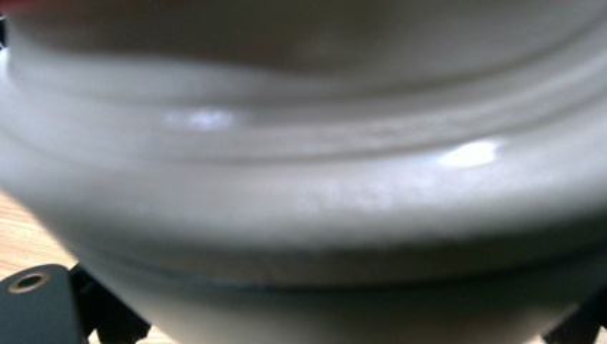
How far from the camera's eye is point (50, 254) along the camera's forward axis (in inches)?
7.80
